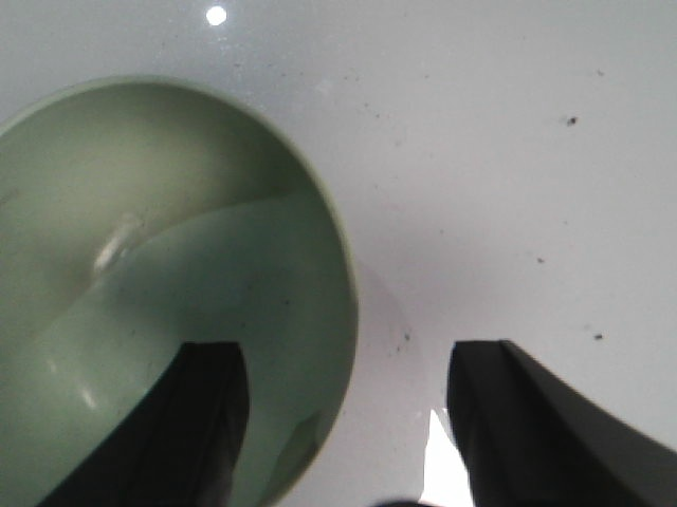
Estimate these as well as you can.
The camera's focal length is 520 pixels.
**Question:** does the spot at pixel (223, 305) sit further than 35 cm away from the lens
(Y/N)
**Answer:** N

